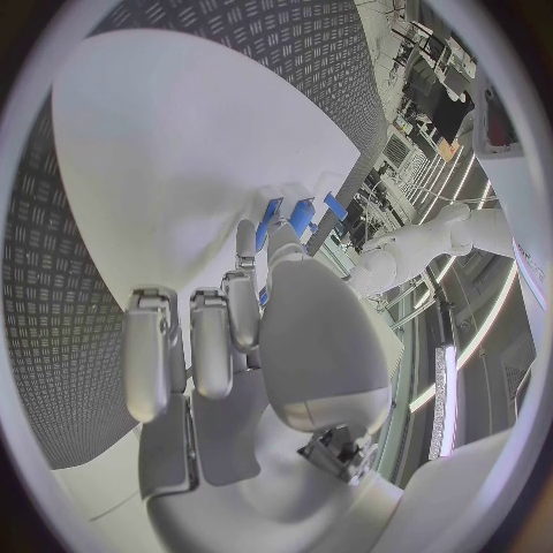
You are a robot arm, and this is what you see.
I need to know which of pixel (365, 288) and pixel (191, 192) is farther from the camera. Reply in plain English. -> Seen from the camera, of pixel (365, 288) and pixel (191, 192) the further one is pixel (365, 288).
In this image, which is closer: pixel (142, 180) or pixel (278, 143)? Reply in plain English. -> Of pixel (142, 180) and pixel (278, 143), the camera is closer to pixel (142, 180).
Is pixel (361, 137) set back farther from the camera than pixel (326, 119)? Answer yes or no. -> Yes.
please estimate depth for pixel (130, 274)
Reply in plain English. -> The estimated depth of pixel (130, 274) from the camera is 70 mm.
